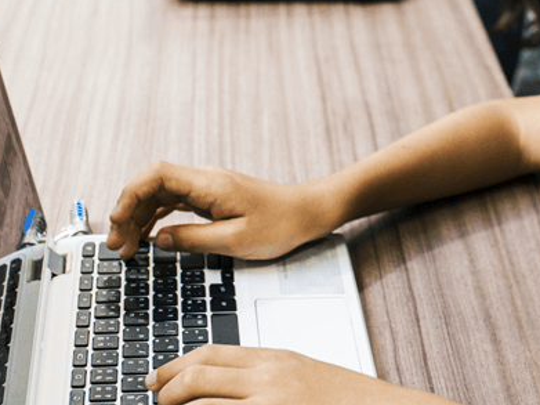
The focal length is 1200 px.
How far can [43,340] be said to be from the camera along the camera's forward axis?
32.1 inches

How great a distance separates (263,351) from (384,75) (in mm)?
511

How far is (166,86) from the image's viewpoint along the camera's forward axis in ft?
3.83

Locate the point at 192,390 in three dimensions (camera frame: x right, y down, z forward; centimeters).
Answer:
(-4, 11, 73)

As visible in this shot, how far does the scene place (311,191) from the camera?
0.94m

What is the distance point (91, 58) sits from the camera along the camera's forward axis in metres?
1.22

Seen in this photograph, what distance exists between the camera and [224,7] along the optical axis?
4.43 feet

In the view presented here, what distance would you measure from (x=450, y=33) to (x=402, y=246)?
41cm

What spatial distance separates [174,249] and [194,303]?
2.3 inches

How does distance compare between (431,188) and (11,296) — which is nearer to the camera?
(11,296)

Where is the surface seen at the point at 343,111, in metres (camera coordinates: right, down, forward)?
(0.07, -0.09, 1.13)

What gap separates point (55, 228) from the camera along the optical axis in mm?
953

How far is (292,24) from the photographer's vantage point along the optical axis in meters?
1.31

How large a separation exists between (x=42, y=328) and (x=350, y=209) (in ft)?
0.84

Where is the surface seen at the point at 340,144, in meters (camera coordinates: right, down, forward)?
(0.06, -0.05, 1.07)

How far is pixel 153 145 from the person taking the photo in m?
1.07

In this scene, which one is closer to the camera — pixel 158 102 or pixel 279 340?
pixel 279 340

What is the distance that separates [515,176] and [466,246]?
0.12 metres

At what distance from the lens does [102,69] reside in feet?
3.92

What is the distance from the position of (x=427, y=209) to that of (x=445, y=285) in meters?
0.12

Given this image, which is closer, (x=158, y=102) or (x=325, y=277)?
(x=325, y=277)
